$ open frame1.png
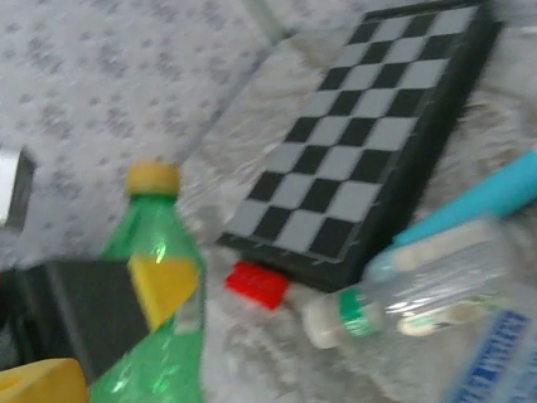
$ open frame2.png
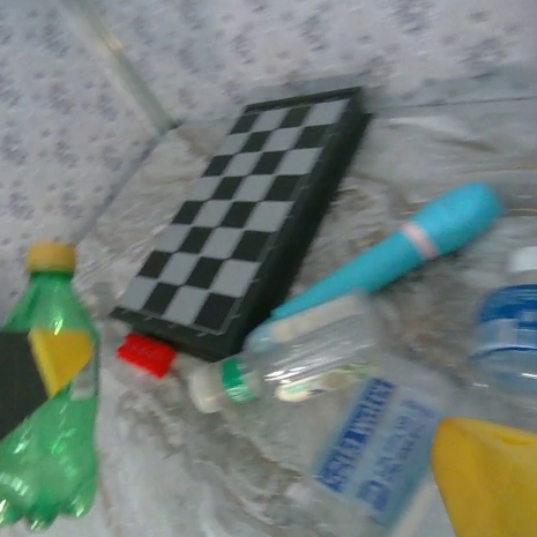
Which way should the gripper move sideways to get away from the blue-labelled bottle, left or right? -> left
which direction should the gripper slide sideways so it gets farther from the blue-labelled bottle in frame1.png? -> left
